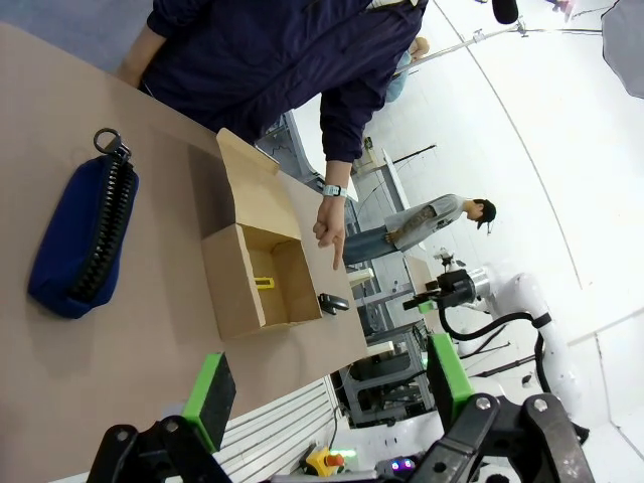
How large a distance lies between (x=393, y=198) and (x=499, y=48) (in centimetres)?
253.5

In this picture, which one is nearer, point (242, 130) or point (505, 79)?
point (242, 130)

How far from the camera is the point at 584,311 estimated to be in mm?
3163

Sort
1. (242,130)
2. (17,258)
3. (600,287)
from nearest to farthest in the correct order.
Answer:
1. (17,258)
2. (242,130)
3. (600,287)

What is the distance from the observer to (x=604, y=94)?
3182mm

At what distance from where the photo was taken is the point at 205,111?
2.499 feet

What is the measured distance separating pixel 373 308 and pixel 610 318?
8.693 feet

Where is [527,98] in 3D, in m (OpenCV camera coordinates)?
(2.444, -1.774, 3.630)

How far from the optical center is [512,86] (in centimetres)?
372.1

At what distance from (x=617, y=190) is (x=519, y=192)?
122.0cm

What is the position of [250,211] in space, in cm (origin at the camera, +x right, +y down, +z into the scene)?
(-13.4, -6.4, 65.8)

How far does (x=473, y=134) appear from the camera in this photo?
3.896 metres

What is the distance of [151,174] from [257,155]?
270 mm

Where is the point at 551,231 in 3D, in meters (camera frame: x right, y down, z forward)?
(2.479, -0.160, 3.416)

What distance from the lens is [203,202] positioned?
0.680 metres

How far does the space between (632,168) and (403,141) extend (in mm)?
2863

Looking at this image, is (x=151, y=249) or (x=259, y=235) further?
(x=259, y=235)

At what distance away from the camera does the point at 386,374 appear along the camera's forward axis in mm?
2593

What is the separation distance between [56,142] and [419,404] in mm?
2652

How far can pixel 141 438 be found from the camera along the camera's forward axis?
9.0 cm

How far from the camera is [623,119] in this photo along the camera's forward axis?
306.7 cm

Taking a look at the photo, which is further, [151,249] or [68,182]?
[151,249]

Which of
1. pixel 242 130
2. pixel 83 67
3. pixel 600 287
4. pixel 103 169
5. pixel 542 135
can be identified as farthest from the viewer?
pixel 542 135
